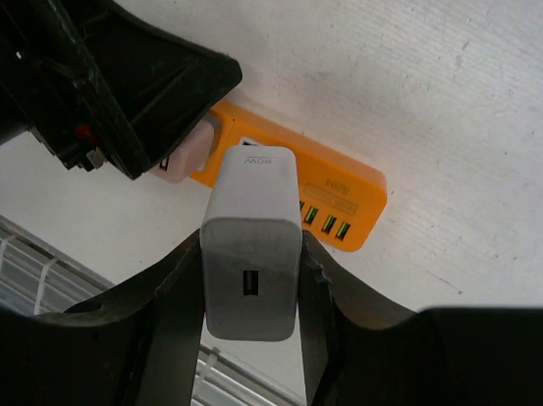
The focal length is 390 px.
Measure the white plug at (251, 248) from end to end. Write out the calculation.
Physical size ≈ 7.5 cm
Edge pixels: (251, 145), (251, 339)
Size in pixels = 339 − 145 = 194 px
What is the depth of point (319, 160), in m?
0.225
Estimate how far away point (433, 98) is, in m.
0.229
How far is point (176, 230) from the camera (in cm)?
30.2
